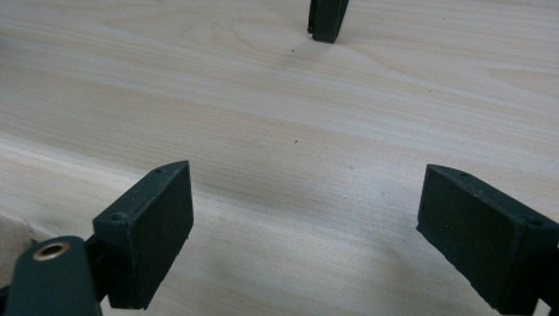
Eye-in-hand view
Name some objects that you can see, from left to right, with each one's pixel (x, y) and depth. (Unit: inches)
1. black plastic object: [53, 277]; 2.3 in
2. black plastic object: [505, 248]; 2.8 in

